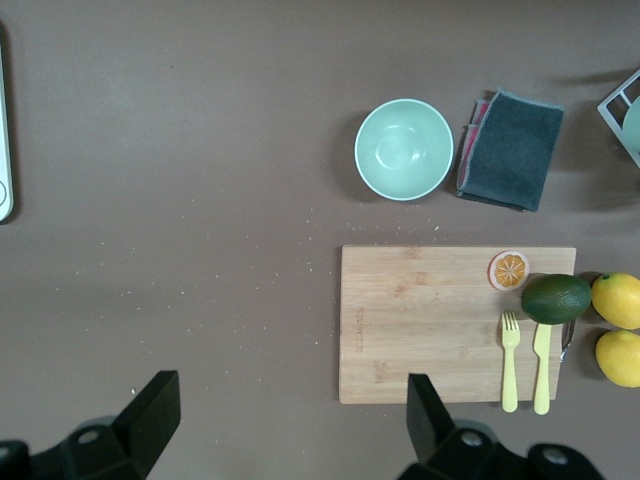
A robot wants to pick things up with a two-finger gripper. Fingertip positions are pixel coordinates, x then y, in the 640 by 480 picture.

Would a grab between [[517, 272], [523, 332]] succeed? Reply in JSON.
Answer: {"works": false, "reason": "slips"}

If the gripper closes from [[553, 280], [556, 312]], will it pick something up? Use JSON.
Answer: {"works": false, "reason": "too_narrow"}

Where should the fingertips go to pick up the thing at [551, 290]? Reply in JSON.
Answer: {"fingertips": [[533, 325], [571, 270]]}

